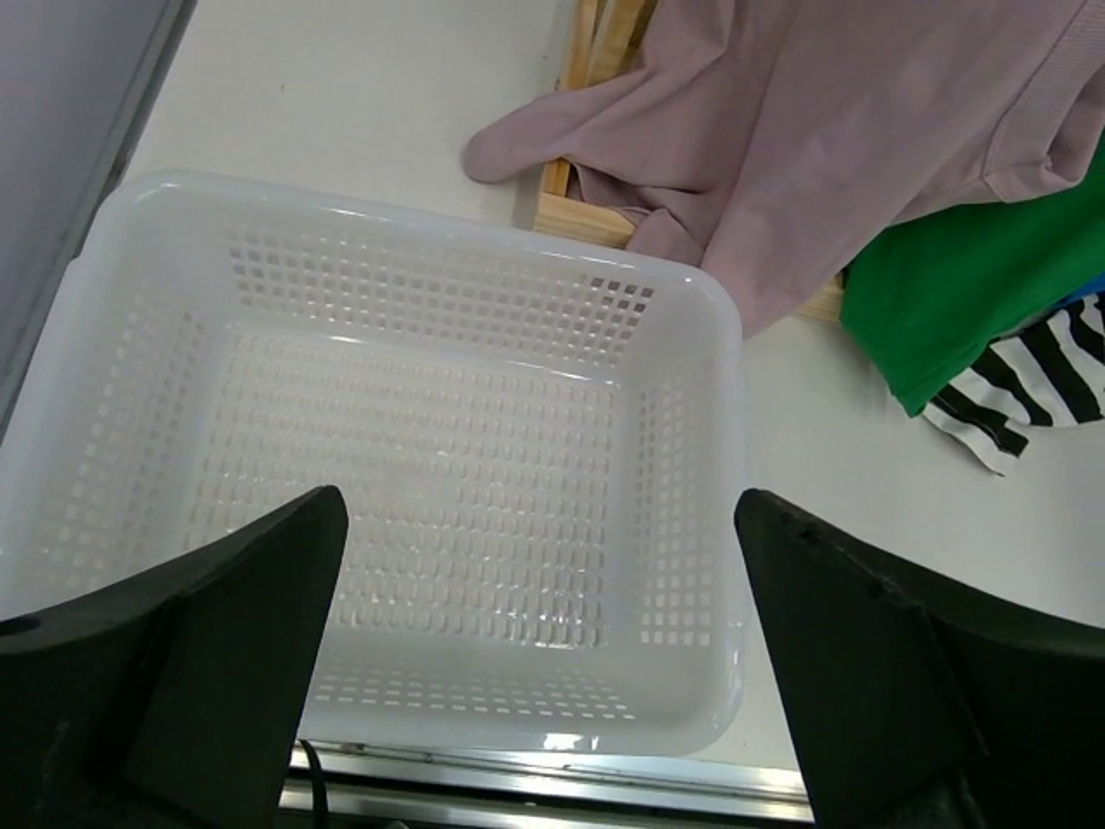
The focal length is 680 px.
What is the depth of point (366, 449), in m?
0.426
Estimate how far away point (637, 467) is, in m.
0.443
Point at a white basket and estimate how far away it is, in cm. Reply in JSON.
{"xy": [515, 401], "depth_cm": 45.6}
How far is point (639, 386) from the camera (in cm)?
45.6
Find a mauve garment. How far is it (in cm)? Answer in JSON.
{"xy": [777, 130], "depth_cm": 39.1}
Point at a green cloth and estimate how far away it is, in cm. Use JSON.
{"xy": [950, 280], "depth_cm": 41.6}
